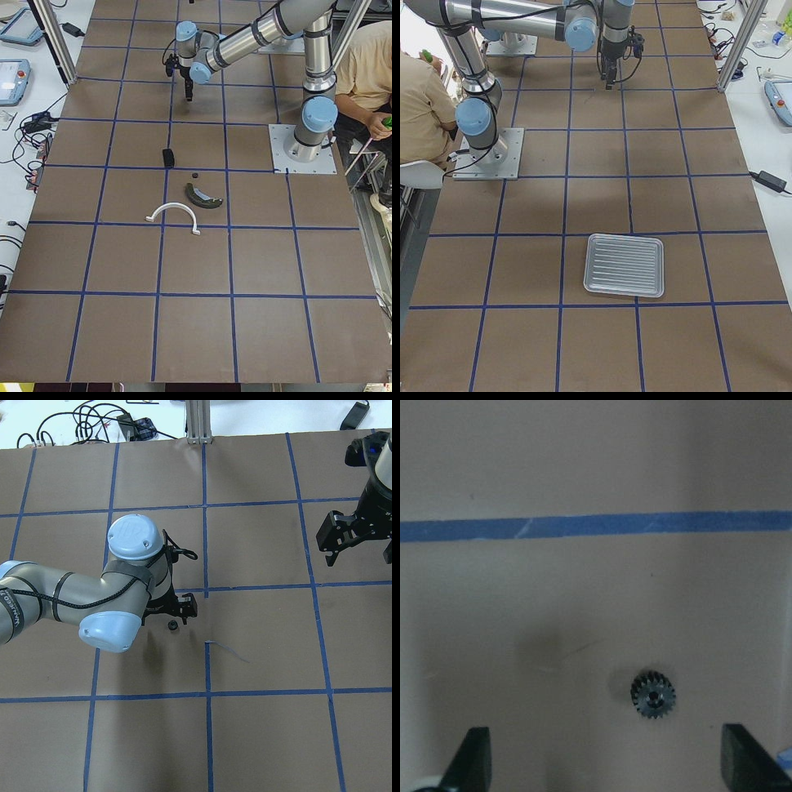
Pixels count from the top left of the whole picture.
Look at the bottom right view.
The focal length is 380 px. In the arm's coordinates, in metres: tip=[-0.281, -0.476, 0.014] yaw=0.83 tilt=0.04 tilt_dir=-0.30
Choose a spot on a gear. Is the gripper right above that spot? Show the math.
Gear: pixel (652, 694)
Spot straight below the gripper: (596, 694)
Offset right in the image ~ 0.028 m
Offset up in the image ~ 0.002 m
Image right, in the arm's axes = (cos(yaw), sin(yaw)) = (cos(0.83), sin(0.83)) = (0.675, 0.738)
Image up, in the arm's axes = (-sin(yaw), cos(yaw)) = (-0.738, 0.675)
Move = offset right * image right + offset up * image up = 0.028 * (0.675, 0.738) + 0.002 * (-0.738, 0.675) = (0.017, 0.022) m
Target = tip + move = (-0.281, -0.476) + (0.017, 0.022) = (-0.264, -0.454) m
Length of the move = sqrt(0.017**2 + 0.022**2) = 0.028 m
Lined up (within 0.02 m)? 0.028 >= 0.02, so no
